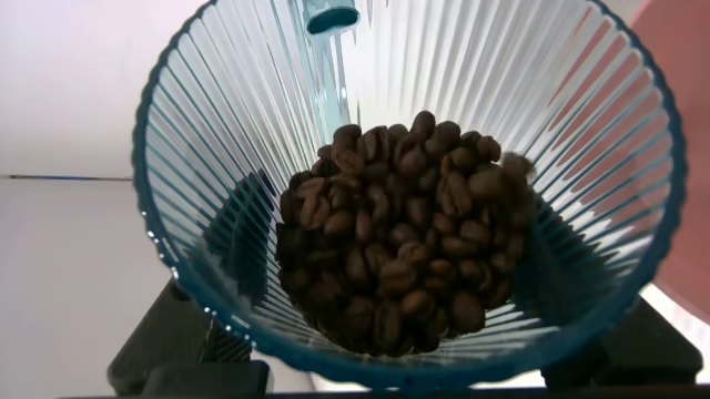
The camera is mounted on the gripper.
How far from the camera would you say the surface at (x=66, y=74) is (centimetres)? 32.6 centimetres
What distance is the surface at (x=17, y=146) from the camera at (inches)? 14.7 inches
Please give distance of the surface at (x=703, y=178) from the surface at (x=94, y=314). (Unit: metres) 0.485 metres
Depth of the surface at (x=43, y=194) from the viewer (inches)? 16.2 inches
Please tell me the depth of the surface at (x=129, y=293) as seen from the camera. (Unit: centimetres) 38.9 centimetres
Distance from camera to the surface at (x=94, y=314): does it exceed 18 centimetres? yes
